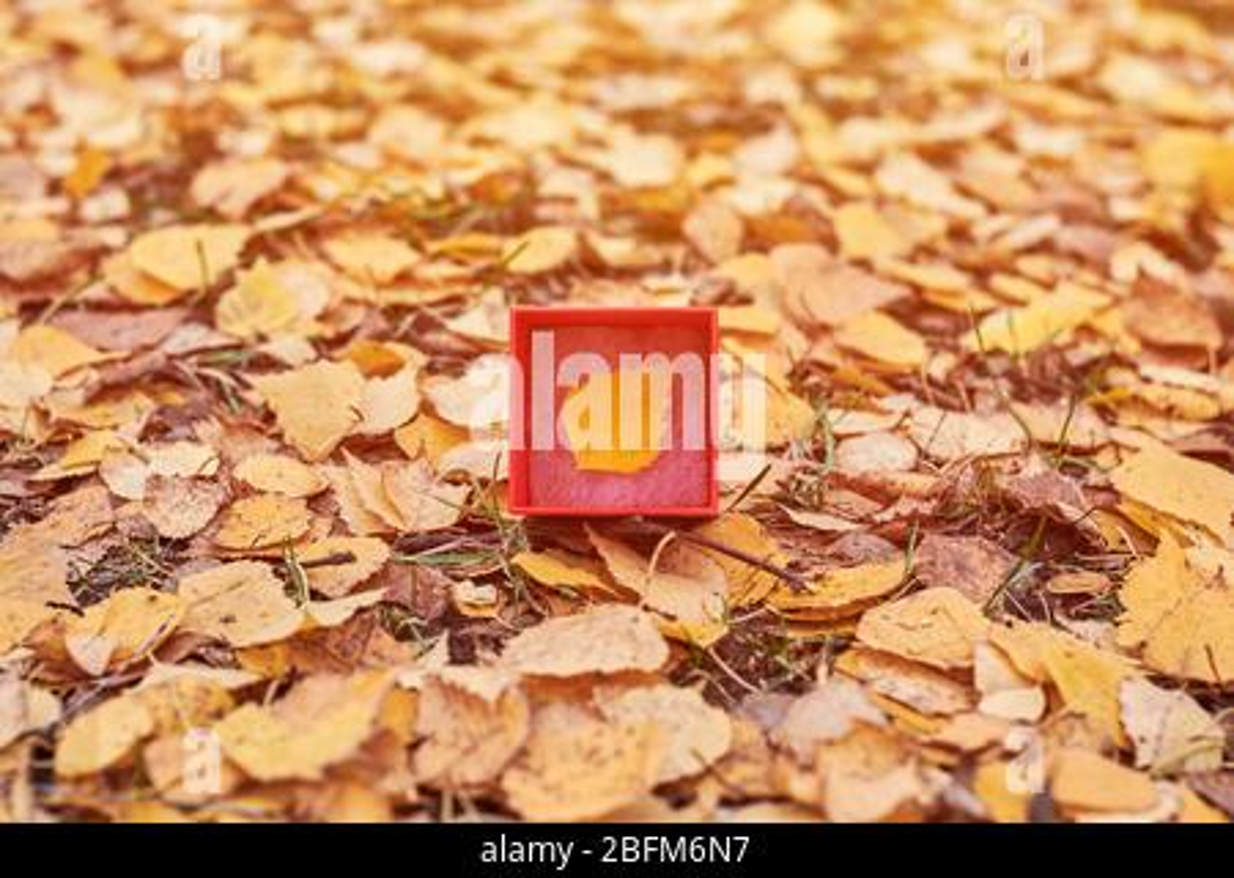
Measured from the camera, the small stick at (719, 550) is 0.983 metres away.
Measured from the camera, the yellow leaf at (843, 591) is 0.969 metres away.
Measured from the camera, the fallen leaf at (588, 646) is 0.926 metres away.
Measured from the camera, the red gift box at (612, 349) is 0.993 metres away.
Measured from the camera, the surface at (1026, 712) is 0.914 metres away.
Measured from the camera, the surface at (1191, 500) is 1.028 metres away.
